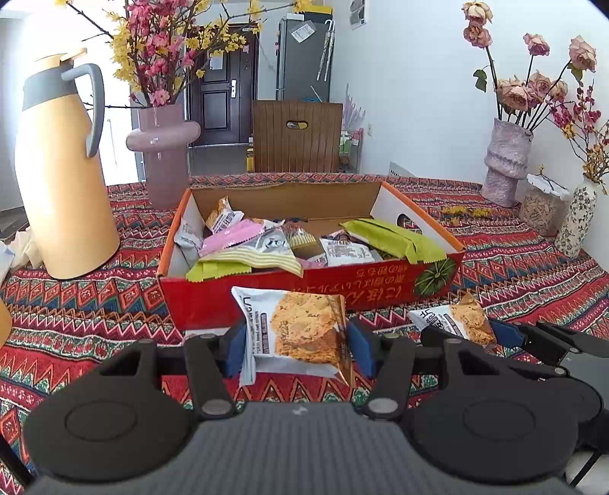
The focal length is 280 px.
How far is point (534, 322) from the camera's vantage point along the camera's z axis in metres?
0.28

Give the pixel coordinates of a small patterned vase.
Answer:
[575,221]

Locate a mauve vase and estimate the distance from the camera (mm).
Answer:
[164, 152], 450 mm

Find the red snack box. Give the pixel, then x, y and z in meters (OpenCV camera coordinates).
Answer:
(213, 305), at (-0.078, 0.046, 0.245)

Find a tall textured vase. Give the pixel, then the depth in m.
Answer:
[506, 160], 0.574 m

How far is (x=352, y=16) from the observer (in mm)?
1737

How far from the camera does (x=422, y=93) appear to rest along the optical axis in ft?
3.85

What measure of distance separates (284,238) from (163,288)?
0.389 ft

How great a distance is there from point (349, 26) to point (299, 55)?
2.372ft

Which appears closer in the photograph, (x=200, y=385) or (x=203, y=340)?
(x=200, y=385)

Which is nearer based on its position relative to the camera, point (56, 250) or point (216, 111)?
point (56, 250)

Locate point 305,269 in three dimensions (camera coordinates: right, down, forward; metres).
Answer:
(0.004, 0.013, 0.244)

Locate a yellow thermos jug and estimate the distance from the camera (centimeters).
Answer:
(65, 179), 25.2 centimeters

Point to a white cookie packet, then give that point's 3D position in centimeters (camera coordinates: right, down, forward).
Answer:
[301,331], at (0.0, 3.9, 14.0)

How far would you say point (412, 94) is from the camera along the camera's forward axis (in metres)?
1.26

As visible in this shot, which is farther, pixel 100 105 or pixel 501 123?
pixel 501 123

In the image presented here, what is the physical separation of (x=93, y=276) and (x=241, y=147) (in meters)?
4.22

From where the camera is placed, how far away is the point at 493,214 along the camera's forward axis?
573 millimetres

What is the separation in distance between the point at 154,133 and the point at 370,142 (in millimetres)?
1711

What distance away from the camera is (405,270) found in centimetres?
27.5

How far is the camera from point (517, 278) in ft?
1.15

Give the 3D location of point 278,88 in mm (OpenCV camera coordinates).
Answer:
(-232, -1749, 2653)

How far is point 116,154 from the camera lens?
222.6cm
